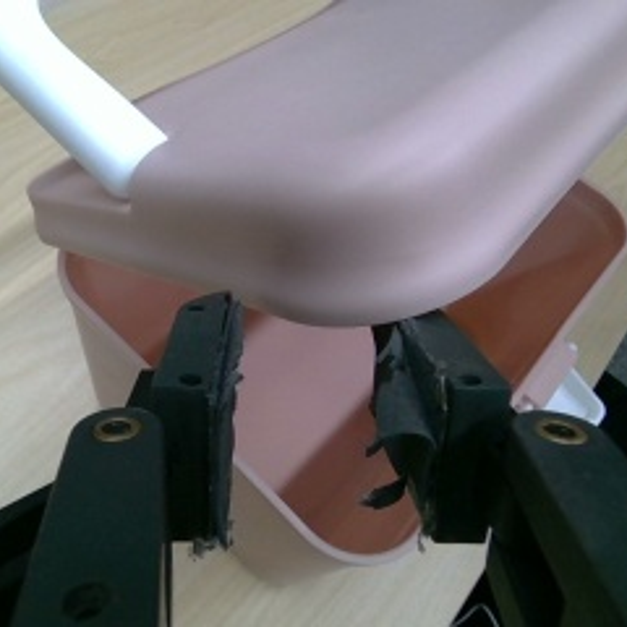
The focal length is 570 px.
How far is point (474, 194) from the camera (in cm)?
9.1
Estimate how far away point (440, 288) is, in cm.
9.2
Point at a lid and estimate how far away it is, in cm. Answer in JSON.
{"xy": [364, 163], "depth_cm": 8.7}
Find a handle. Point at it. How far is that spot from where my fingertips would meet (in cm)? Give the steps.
Where the fingertips would meet: pixel (306, 351), depth ≈ 11.4 cm
Handle: pixel (95, 124), depth ≈ 15.0 cm
Forward = object depth − fingertip depth = 15.0 − 11.4 = 3.6 cm
Right of the fingertips ≈ -5.3 cm
Down from the fingertips ≈ -5.8 cm
Total distance = √(forward² + right² + down²) = √(3.6² + (-5.3)² + (-5.8)²) = 8.6 cm
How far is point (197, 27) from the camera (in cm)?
48.6
